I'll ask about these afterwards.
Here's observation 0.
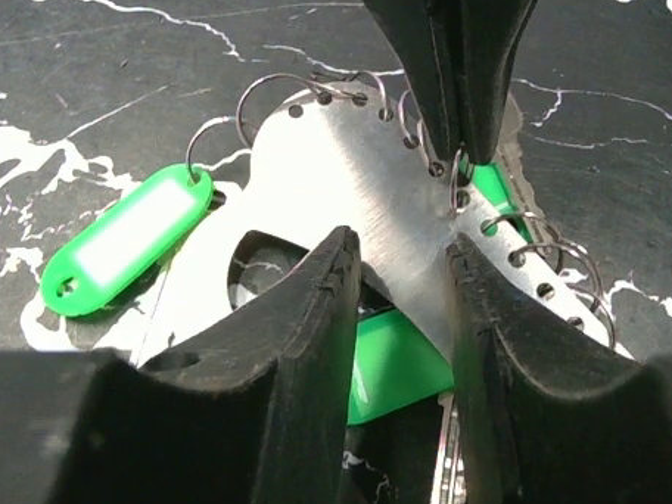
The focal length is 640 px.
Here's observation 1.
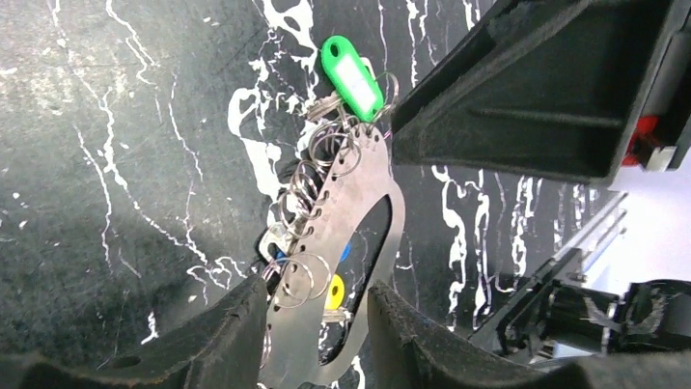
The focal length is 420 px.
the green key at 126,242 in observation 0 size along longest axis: 0.049 metres
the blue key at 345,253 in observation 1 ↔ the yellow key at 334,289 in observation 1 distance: 0.021 metres
